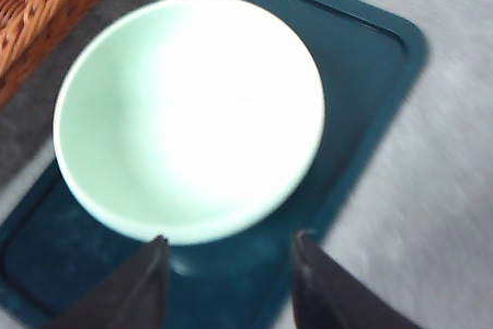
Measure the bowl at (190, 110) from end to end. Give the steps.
Physical size: about 13.2 cm
Edges: (59, 163), (319, 76)
Apparent size = sqrt((319 - 59)^2 + (163 - 76)^2) = 274 px
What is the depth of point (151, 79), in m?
0.287
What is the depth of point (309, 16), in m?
0.323
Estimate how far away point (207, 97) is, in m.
0.295
